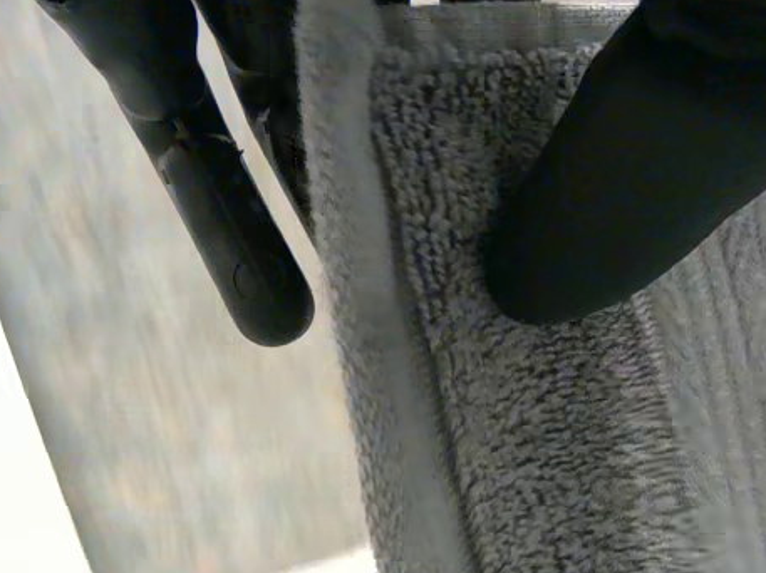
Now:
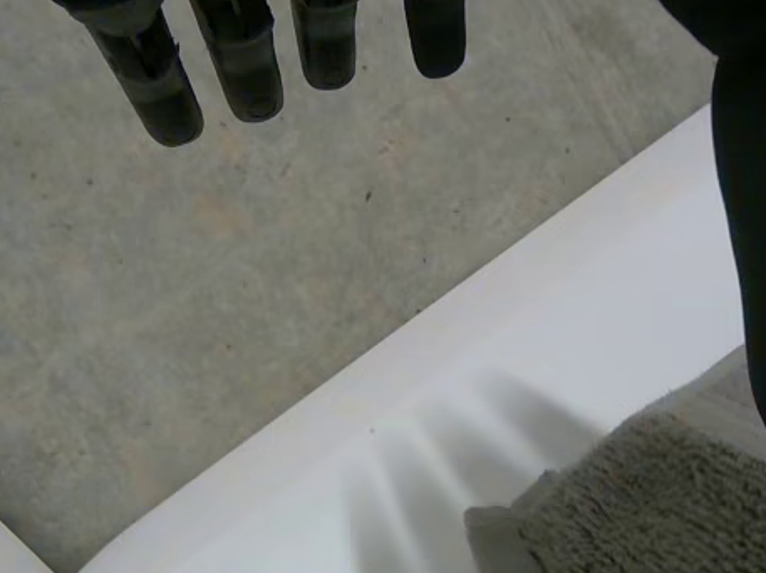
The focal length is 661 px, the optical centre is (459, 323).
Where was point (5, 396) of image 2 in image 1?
[137, 486]
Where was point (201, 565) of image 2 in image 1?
out of view
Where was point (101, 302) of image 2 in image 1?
[231, 438]
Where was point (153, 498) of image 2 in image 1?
out of view
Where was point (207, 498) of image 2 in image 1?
out of view
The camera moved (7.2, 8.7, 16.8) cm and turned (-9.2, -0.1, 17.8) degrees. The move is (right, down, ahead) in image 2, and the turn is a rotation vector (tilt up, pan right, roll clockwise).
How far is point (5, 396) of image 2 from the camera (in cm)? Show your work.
In image 1: (137, 486)
Lens distortion: small
Corrected for the turn = (137, 486) rotated by (9.2, 0.1, -17.8) degrees = (197, 464)
Shift in x = 197 - 5 = 192 px
Pixels from centre = 197 - 459 = -262 px
Depth = (focal length · move right - pixels from centre · move ahead) / shift = (661 · 7.2 - (-262) · 16.8) / 192 = (4759.2 - (-4401.6)) / 192 = 9160.8 / 192 = 47.7 cm
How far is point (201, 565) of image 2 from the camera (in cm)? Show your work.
In image 1: out of view, so can't triangulate
Estimated depth ≈ 33.5 cm
